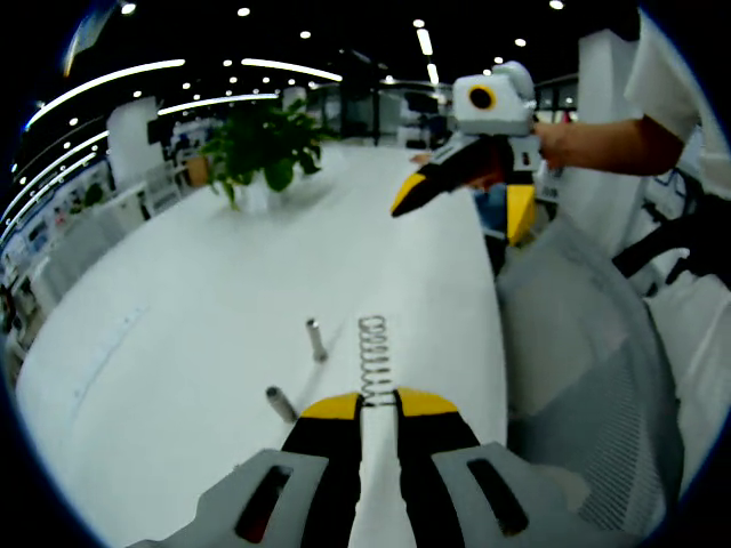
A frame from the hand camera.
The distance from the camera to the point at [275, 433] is 0.187 metres.
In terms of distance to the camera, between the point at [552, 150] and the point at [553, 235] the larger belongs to the point at [553, 235].
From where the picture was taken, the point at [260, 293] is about 0.343 metres away.
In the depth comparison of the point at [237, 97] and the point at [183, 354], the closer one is the point at [183, 354].
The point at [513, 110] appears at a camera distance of 0.151 metres.
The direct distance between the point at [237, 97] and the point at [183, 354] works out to 6.241 metres.
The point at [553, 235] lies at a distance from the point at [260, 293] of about 0.444 metres.
